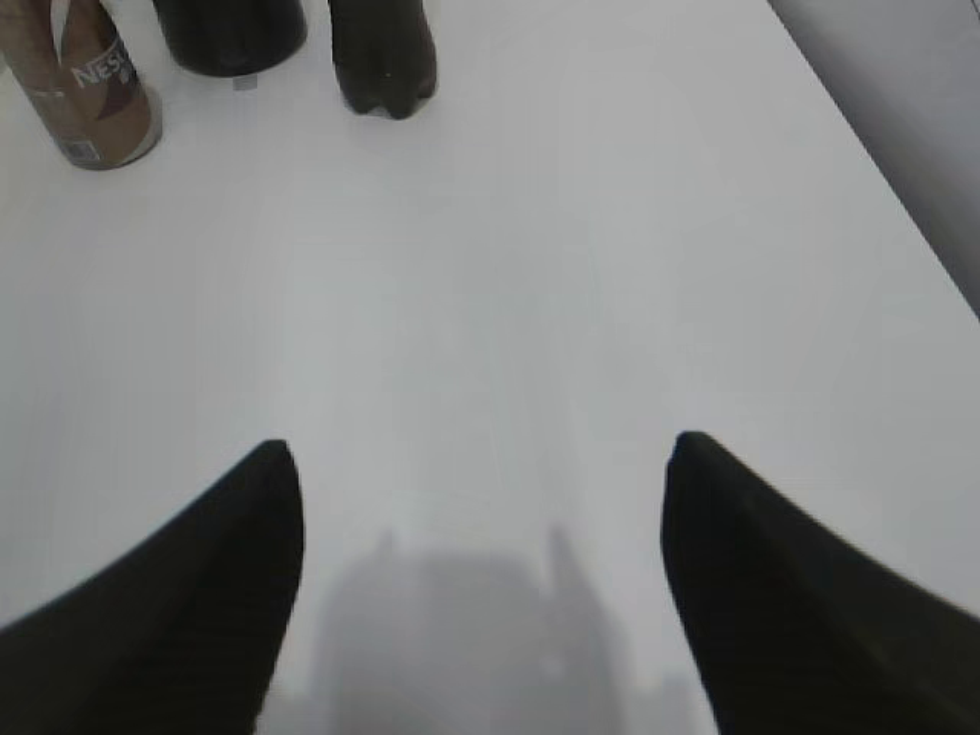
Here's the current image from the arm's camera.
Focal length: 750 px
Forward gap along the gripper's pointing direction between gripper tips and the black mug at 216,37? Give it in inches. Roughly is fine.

15 inches.

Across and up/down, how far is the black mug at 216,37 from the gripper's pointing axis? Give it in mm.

150 millimetres left, then 51 millimetres up.

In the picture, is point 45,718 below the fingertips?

Yes.

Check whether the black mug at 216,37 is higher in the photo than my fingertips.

Yes.

